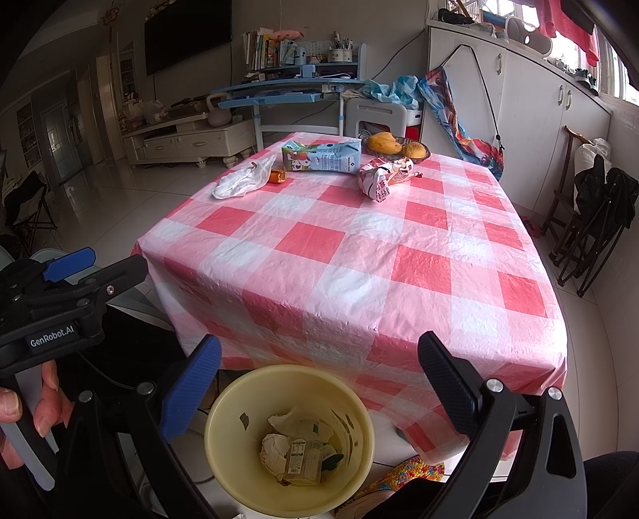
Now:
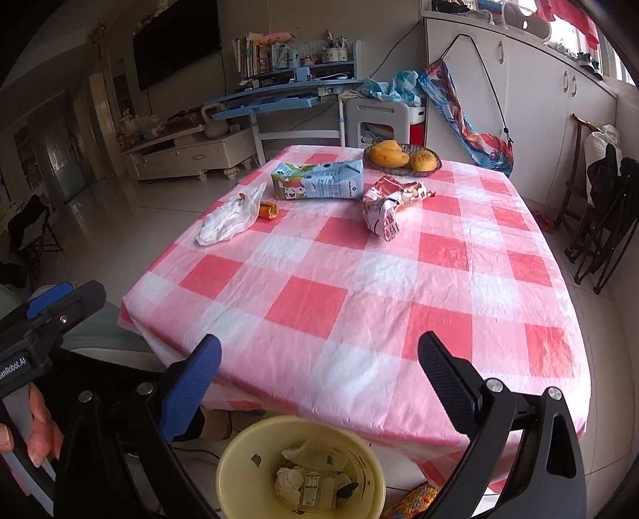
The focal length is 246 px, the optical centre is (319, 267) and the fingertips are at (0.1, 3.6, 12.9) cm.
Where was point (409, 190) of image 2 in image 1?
[399, 162]
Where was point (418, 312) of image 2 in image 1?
[404, 251]
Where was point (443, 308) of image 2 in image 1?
[425, 251]
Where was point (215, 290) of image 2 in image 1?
[229, 230]
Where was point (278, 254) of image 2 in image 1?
[286, 207]
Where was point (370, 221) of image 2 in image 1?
[365, 186]
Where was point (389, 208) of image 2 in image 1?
[381, 175]
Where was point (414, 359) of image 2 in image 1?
[402, 282]
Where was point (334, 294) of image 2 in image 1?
[333, 235]
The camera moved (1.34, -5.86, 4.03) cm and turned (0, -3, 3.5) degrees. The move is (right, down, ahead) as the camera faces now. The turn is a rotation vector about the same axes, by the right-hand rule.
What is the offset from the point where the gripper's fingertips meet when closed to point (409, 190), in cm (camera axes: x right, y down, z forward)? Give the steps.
Match in image 1: (399, 162)
Lens distortion: too large to triangulate
Depth by eye: about 22.8 cm
Right of the camera: about 9.1 cm
Down from the camera: about -7.9 cm
Offset = (right, down, depth) - fingertips = (9.1, -7.9, 22.8) - (0.1, 3.6, 12.9) = (9.0, -11.5, 9.9) cm
Would the fingertips close on that exact spot? no
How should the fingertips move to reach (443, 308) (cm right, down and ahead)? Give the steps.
Match in image 1: (425, 251)
Lens distortion: too large to triangulate
Depth by eye: about 18.8 cm
Right of the camera: about 10.5 cm
Down from the camera: about 3.4 cm
Offset = (right, down, depth) - fingertips = (10.5, 3.4, 18.8) - (0.1, 3.6, 12.9) = (10.4, -0.2, 5.9) cm
Would the fingertips close on that exact spot? no
